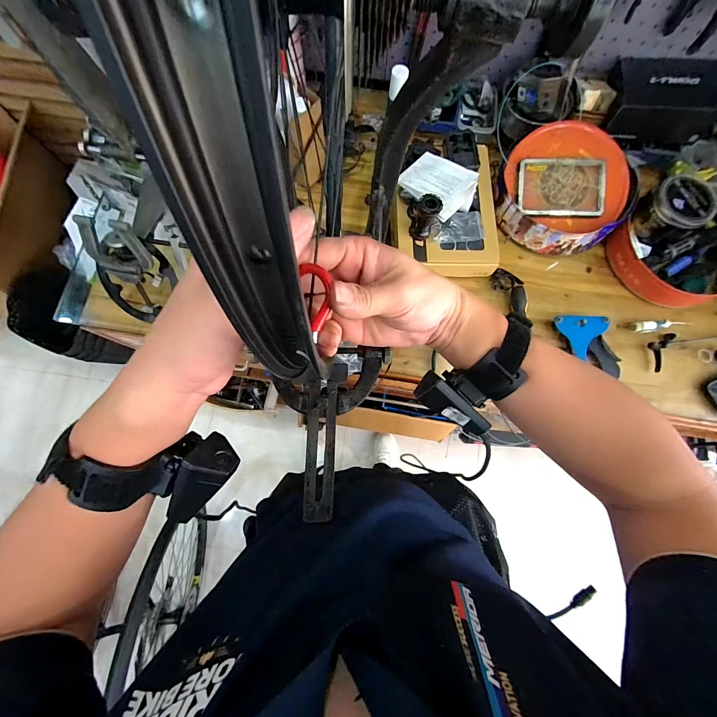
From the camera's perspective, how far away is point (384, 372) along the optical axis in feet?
2.180

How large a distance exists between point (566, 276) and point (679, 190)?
0.867 feet

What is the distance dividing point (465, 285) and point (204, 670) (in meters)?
0.758

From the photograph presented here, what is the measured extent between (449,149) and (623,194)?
15.71 inches

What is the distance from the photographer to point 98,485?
0.187 metres

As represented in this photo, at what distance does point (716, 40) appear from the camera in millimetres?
637

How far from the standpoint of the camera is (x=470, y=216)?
2.299ft

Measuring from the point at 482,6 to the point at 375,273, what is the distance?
0.203 metres

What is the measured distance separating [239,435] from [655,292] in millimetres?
1527

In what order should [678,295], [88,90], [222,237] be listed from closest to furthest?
[222,237]
[88,90]
[678,295]

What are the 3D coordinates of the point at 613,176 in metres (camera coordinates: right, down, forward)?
(0.566, -0.404, 0.706)

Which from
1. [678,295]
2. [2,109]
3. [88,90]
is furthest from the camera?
[2,109]

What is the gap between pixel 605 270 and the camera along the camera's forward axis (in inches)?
29.55

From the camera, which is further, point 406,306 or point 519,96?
point 519,96

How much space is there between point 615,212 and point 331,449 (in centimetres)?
84.1

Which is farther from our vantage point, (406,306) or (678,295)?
(678,295)

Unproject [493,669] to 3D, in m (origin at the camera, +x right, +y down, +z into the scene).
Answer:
(0.075, 0.172, 0.176)

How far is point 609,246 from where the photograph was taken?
0.744 meters

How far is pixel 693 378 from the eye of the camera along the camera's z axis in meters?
0.691

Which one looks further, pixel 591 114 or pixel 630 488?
pixel 591 114

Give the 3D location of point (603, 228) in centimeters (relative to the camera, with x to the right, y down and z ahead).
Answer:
(56.0, -29.8, 72.8)

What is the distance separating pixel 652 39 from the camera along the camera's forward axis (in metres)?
0.668

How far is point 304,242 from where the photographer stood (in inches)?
6.35
